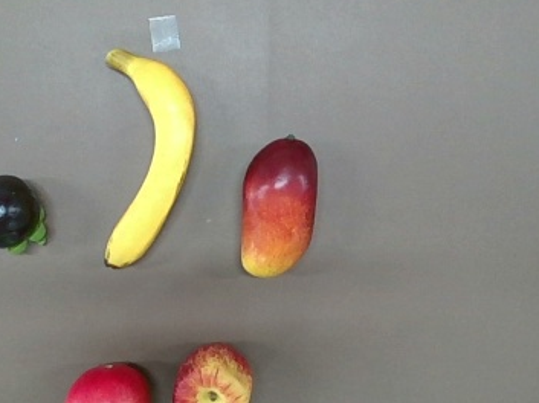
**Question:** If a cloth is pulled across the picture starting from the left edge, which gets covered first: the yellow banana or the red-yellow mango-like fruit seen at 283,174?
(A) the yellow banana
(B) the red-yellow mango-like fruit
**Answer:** (A)

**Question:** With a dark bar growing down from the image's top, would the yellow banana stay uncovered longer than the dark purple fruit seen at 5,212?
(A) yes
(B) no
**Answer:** (B)

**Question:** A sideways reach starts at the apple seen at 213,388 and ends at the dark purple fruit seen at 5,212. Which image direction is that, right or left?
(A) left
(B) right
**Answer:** (A)

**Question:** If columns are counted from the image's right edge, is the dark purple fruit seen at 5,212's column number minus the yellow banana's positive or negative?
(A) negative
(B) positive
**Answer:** (B)

